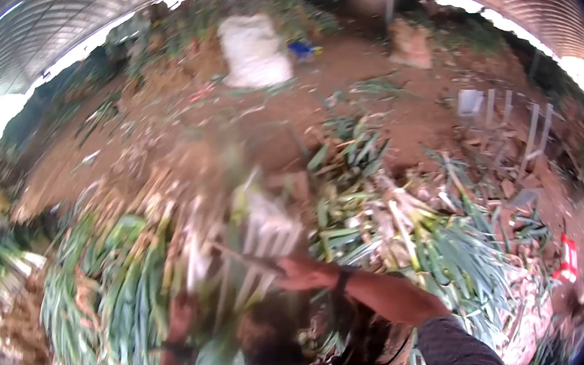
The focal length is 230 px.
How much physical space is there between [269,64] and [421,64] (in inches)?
63.11

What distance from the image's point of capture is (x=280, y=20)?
6.272 ft

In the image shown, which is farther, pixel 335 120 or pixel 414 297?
pixel 335 120

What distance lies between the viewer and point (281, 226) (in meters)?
0.684

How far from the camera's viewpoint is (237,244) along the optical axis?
677mm

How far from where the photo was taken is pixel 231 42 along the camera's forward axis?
142.2 cm

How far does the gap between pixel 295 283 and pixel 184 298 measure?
0.891ft

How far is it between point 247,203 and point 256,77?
137.2 centimetres

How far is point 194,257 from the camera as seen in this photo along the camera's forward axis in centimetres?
53.4

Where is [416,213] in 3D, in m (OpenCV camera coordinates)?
(0.530, 0.133, 0.861)

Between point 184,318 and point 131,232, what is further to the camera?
point 131,232

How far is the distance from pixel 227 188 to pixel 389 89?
1.675 metres

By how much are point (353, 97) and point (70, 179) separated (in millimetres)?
2643

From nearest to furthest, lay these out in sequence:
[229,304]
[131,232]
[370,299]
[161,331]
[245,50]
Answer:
1. [370,299]
2. [161,331]
3. [229,304]
4. [131,232]
5. [245,50]

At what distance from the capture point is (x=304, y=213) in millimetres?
732

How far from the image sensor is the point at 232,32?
135.9 centimetres

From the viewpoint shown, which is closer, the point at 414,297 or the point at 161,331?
the point at 414,297

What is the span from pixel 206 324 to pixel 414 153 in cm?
138.5

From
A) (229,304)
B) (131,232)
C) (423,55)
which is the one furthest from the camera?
(423,55)

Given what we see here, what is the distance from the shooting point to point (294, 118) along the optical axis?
4.831ft

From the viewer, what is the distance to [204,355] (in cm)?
41.6

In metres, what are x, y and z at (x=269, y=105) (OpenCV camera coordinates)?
(-0.158, -0.557, 1.578)

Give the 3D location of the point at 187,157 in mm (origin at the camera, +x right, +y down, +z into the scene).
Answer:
(-419, -100, 848)
